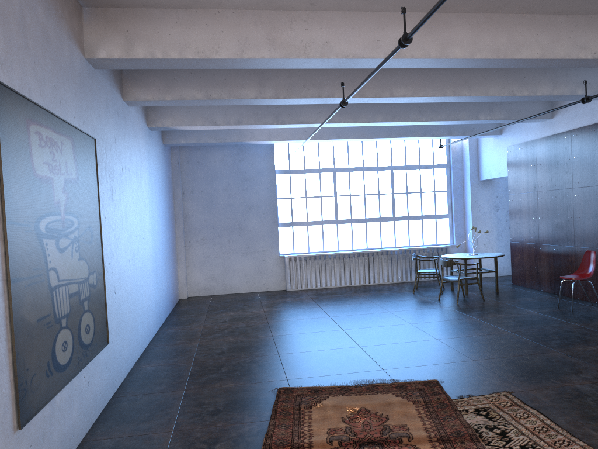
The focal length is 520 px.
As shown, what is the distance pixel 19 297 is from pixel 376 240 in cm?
1072

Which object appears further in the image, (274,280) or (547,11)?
(274,280)

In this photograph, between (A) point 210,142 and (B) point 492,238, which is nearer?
(A) point 210,142

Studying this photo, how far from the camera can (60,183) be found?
4.15 m

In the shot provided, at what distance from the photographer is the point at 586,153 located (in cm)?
922

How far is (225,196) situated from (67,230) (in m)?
8.44

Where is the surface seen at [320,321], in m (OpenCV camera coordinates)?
(0.00, 1.46, 8.79)

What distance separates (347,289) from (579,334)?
6082 millimetres

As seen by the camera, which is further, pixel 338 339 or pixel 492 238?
pixel 492 238

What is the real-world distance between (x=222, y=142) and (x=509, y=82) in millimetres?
5908

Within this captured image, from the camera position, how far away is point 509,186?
11814mm

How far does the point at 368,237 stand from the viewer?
44.0 ft

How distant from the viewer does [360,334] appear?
25.4 feet

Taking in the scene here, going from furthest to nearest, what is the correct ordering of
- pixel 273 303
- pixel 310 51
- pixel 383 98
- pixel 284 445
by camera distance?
pixel 273 303
pixel 383 98
pixel 310 51
pixel 284 445

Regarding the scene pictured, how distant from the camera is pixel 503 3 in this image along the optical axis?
556 cm

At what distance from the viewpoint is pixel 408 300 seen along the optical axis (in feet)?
34.2

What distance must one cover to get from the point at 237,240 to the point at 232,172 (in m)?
1.68

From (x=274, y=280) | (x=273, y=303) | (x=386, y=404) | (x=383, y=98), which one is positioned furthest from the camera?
(x=274, y=280)

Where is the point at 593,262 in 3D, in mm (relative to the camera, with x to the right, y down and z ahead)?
(4615, 446, 8754)

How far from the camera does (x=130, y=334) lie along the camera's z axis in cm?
655

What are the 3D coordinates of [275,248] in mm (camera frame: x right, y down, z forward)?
(-1123, 308, 12885)

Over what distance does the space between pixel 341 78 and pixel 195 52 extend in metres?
2.66

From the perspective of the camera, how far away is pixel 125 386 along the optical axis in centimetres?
577
